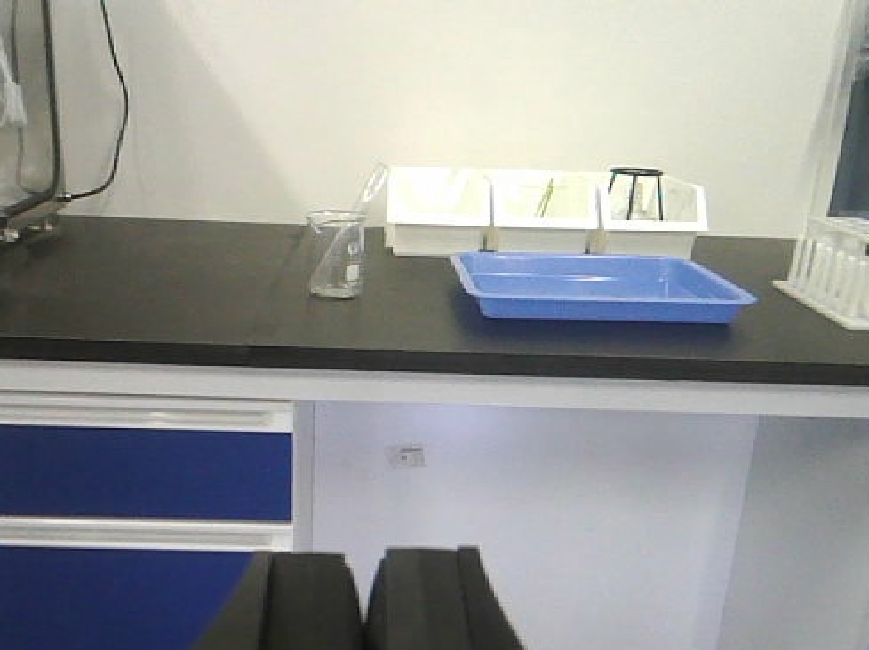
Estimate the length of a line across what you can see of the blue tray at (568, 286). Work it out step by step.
Real span ≈ 32.5 cm
Edges: (462, 284), (744, 291)
Apparent span = √((744 − 462)² + (291 − 284)²) = 282 px
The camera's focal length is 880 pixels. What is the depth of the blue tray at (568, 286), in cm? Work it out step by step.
Depth = focal length × real span / apparent span = 880 × 32.5 / 282 = 101.4 cm
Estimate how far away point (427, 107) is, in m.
1.515
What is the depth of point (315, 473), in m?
1.340
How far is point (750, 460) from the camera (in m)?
1.317
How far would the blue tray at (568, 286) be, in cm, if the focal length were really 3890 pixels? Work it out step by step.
Depth = focal length × real span / apparent span = 3890 × 32.5 / 282 = 448.3 cm
